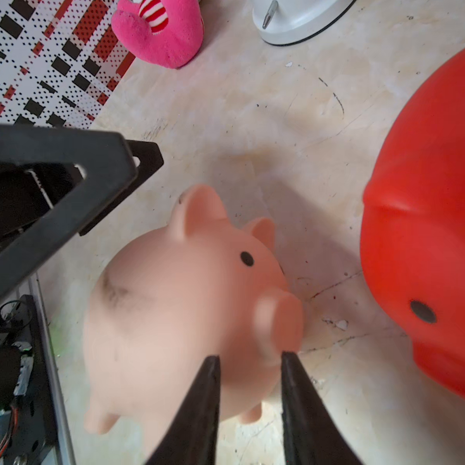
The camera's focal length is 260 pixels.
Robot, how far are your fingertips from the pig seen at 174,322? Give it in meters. About 0.033 meters.
